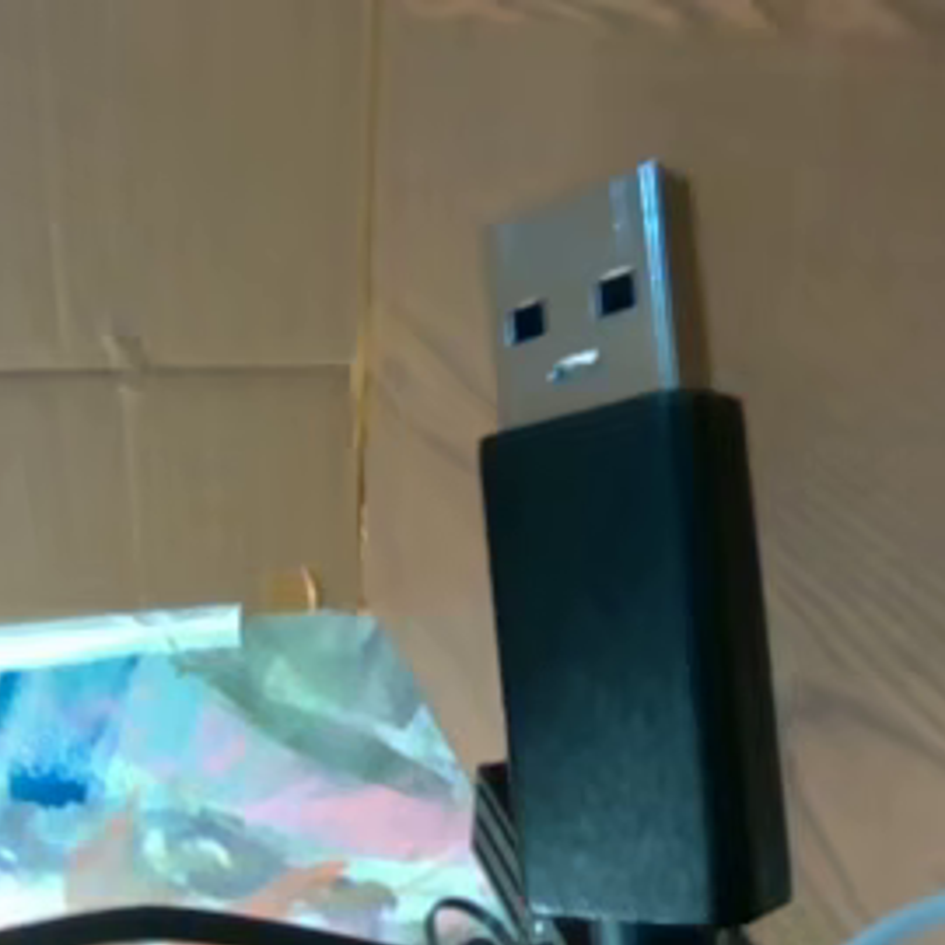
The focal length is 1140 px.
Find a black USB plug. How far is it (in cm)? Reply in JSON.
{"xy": [617, 477], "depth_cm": 8.5}
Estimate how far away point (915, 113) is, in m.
0.305
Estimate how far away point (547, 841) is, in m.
0.093
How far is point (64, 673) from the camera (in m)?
0.935
